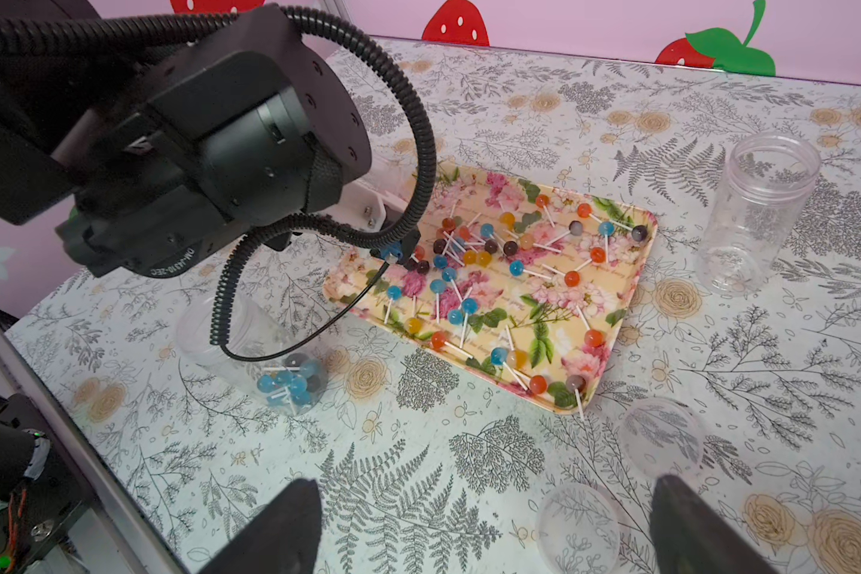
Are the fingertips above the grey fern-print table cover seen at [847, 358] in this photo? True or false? False.
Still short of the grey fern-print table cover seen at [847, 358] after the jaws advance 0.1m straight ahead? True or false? true
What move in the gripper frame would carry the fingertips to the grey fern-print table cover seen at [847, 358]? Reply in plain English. Go 0.272m right, 0.099m down and 0.183m forward.
